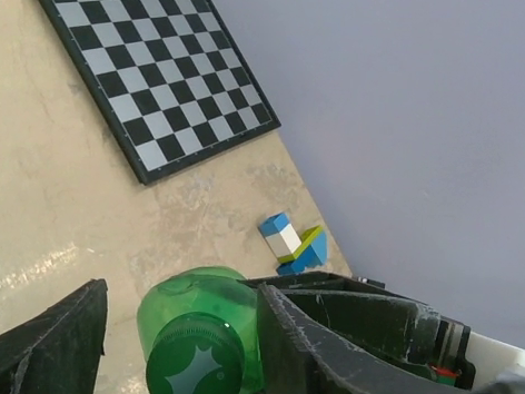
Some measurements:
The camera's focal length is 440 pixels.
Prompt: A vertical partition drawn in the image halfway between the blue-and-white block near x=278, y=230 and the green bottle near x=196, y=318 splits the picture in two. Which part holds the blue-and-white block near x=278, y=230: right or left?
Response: right

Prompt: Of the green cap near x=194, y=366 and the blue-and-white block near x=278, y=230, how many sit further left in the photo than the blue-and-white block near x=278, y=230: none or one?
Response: one

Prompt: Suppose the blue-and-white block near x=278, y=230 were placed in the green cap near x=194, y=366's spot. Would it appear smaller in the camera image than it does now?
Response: no

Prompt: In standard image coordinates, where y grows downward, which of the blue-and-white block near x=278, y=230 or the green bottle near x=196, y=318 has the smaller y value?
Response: the blue-and-white block

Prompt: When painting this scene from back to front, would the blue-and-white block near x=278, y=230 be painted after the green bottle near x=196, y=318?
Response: no

